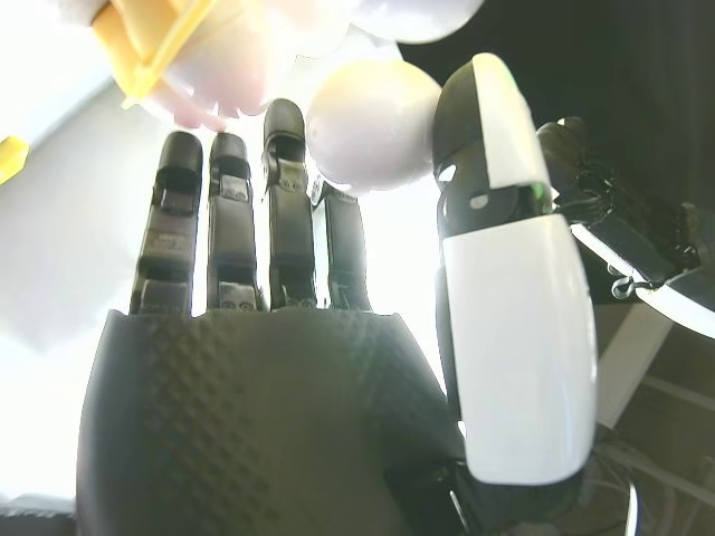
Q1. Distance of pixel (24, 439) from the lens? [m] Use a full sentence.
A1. From where the picture was taken, pixel (24, 439) is about 0.305 m away.

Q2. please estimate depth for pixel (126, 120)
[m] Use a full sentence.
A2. Pixel (126, 120) sits 0.290 m from the camera.

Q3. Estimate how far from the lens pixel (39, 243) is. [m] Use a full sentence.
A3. The distance from the camera to pixel (39, 243) is 0.281 m.

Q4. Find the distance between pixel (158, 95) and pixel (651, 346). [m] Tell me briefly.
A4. Straight-line distance, pixel (158, 95) to pixel (651, 346): 2.653 m.

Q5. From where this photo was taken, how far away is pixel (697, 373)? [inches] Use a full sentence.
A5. From the lens, pixel (697, 373) is about 77.9 in away.

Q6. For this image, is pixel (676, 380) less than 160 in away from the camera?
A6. Yep.

